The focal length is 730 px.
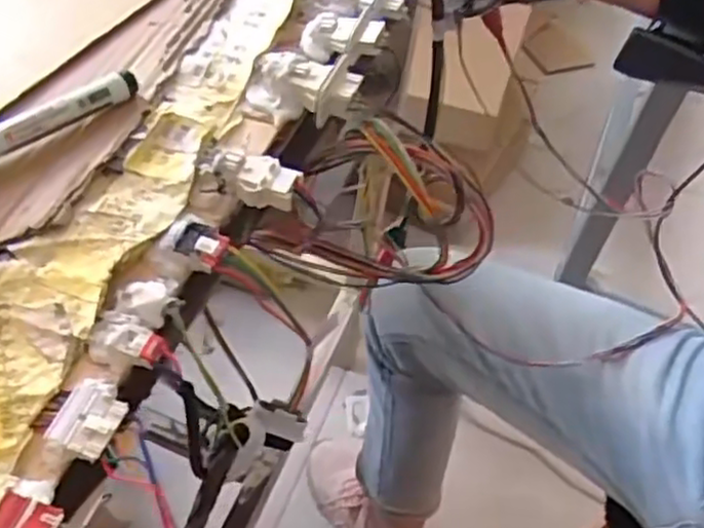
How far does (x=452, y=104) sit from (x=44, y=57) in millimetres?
780

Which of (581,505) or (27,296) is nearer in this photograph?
(27,296)

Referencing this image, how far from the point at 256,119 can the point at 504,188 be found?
3.314ft

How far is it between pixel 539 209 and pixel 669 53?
2.965 ft

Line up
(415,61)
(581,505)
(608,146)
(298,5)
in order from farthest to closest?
(608,146), (581,505), (415,61), (298,5)

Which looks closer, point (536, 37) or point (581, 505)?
point (581, 505)

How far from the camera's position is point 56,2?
1.626ft

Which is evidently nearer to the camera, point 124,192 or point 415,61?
point 124,192

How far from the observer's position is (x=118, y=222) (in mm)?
368

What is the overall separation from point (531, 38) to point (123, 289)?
1.396 meters

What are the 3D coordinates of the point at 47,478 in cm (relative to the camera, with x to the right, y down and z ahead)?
(-12.5, 8.8, 29.5)

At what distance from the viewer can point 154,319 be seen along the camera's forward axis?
342 mm

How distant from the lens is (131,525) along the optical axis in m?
0.999

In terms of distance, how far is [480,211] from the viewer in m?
0.442

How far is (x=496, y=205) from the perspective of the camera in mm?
1397

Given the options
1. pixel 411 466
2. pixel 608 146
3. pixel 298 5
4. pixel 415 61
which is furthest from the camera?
pixel 608 146

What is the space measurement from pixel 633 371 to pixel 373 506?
44.4cm

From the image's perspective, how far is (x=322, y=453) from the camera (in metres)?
1.084

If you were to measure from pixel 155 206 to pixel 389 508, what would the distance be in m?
0.639

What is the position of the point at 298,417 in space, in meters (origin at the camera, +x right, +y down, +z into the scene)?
(-0.037, 0.105, 0.497)

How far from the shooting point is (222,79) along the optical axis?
43.6 cm

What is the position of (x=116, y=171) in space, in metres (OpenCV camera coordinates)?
(-0.127, -0.050, 0.388)

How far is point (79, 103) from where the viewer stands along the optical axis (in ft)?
1.288
